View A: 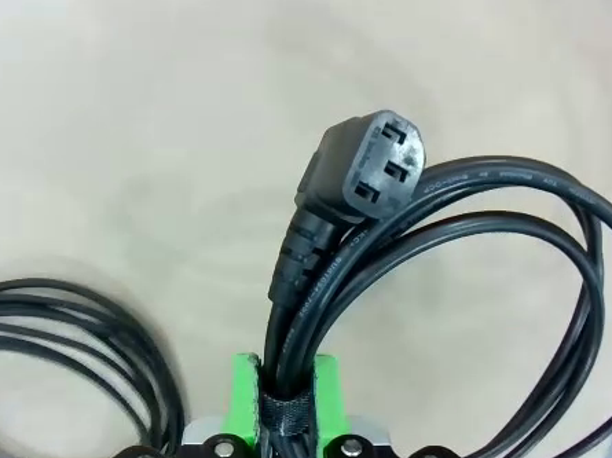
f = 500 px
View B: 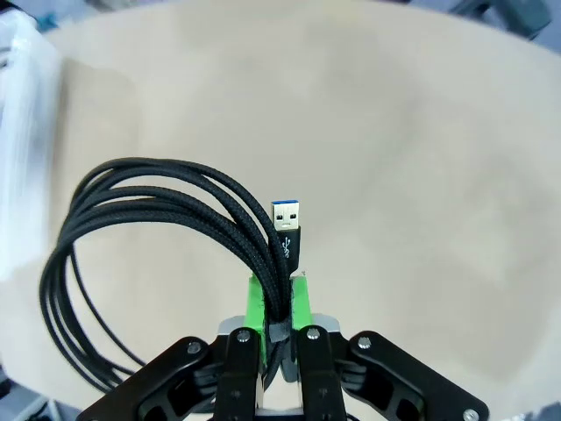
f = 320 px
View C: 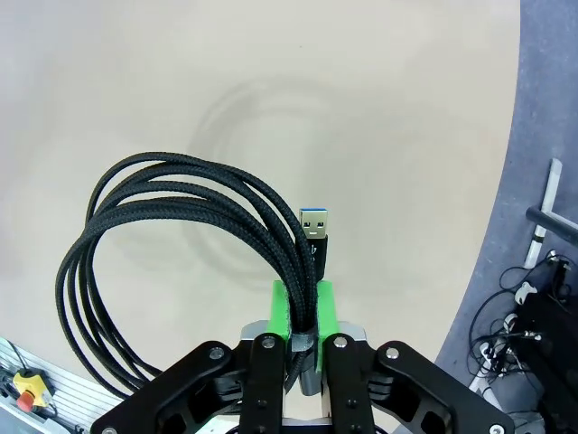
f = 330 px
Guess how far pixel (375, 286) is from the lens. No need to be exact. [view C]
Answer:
27 cm
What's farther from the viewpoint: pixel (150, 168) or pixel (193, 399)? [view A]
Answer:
Pixel (193, 399)
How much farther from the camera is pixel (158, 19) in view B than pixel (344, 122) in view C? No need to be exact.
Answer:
10 cm
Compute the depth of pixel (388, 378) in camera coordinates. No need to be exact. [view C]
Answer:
9 cm
